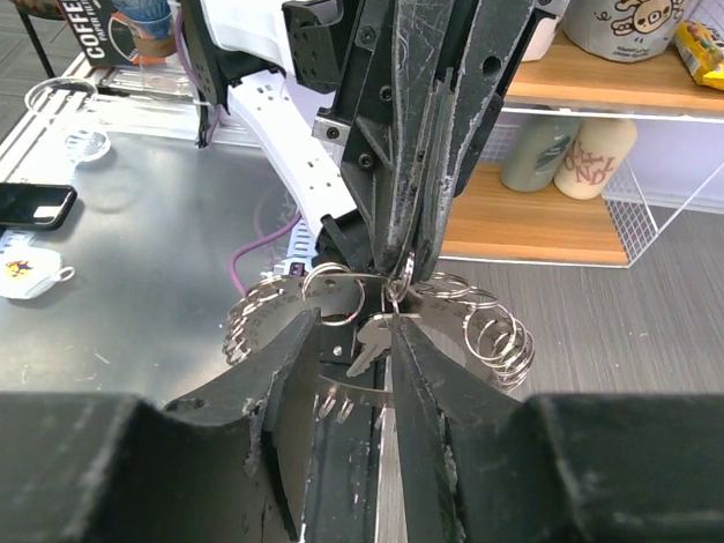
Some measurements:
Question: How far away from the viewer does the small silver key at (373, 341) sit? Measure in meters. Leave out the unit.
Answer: 0.176

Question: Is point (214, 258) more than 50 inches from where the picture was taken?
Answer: No.

